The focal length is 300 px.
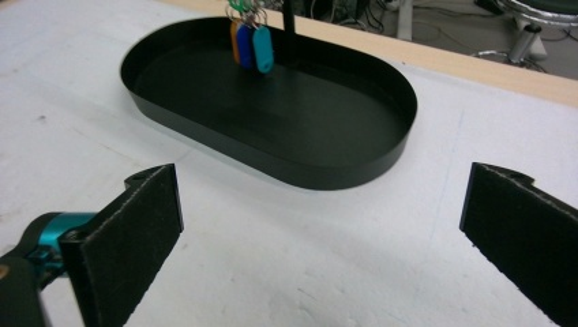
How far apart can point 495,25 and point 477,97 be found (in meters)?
1.816

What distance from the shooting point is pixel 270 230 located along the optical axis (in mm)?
213

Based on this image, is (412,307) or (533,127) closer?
(412,307)

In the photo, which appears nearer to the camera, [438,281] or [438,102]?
[438,281]

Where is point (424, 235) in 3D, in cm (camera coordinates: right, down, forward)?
(9.5, 5.0, 20.7)

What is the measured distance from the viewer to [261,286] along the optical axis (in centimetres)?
18.9

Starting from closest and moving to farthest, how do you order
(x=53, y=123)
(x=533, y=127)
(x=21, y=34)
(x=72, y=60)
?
1. (x=533, y=127)
2. (x=53, y=123)
3. (x=72, y=60)
4. (x=21, y=34)

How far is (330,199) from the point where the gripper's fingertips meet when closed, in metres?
0.119

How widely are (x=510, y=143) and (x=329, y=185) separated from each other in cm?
16.7

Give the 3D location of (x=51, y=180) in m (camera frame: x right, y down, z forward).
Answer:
(-0.200, 0.015, 0.247)

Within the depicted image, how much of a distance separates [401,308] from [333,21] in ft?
5.707

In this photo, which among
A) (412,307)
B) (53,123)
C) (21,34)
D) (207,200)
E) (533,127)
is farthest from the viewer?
(21,34)

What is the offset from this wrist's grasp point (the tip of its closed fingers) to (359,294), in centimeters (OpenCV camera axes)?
(3.5, 7.6, 7.2)

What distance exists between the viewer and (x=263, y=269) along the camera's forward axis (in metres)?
0.196

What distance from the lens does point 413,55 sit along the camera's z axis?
374 millimetres

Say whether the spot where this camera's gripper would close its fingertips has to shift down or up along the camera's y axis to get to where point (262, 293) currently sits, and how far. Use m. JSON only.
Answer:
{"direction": "down", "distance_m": 0.076}

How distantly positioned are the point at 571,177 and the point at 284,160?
8.94 inches

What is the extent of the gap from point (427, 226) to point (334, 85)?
16.9cm

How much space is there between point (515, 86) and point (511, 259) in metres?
0.338

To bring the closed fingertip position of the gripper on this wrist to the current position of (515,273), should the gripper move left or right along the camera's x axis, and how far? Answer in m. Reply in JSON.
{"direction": "right", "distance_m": 0.050}

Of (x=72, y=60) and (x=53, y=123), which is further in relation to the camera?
(x=72, y=60)

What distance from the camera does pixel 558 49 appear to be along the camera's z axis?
1.430 m

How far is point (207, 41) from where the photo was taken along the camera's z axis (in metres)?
0.363

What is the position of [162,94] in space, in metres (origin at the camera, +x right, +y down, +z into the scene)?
(-0.133, -0.072, 0.313)

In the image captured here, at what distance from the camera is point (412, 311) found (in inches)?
6.96

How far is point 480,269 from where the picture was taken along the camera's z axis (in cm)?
19.1

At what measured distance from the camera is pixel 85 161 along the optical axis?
25.9 cm
